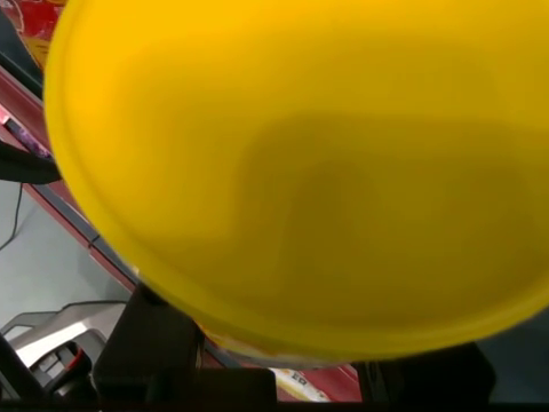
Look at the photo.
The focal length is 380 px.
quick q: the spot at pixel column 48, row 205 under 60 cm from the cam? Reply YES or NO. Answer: NO
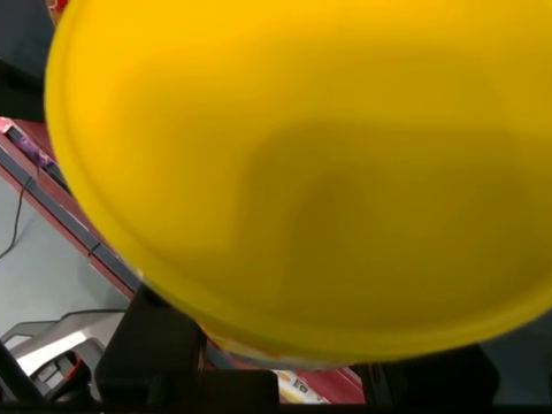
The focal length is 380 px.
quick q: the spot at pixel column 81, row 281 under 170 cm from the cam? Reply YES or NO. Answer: YES
